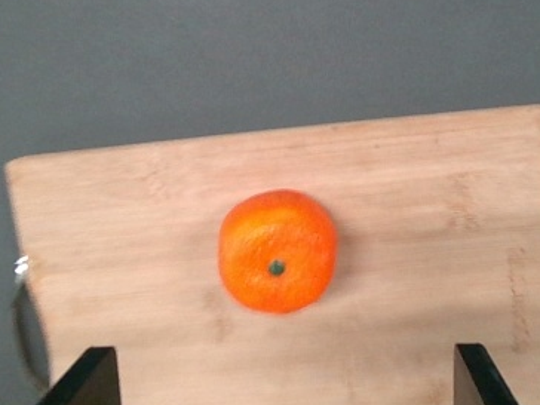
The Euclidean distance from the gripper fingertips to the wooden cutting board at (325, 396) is 22.2 centimeters.
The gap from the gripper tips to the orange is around 13.6 centimeters.
